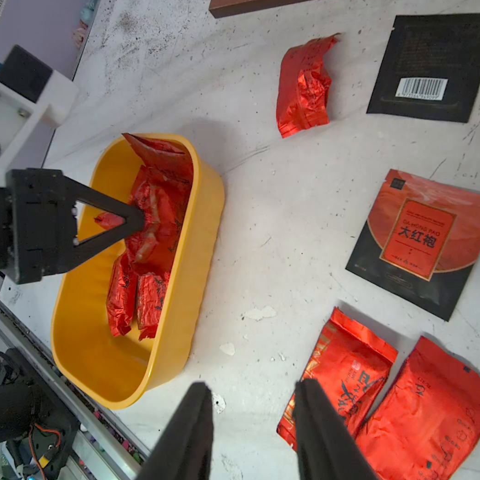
jaw alignment to the crinkled red sachet at (306, 82) = 4.9cm to the right, 6.7cm up
forward distance from the jaw tips along the gripper's pointing direction to the yellow storage box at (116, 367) = 17.0cm
the crinkled red sachet at (306, 82) offset from the fingertips along pointing direction = 24.3cm
the yellow storage box lateral offset from jaws = 14.8cm to the left
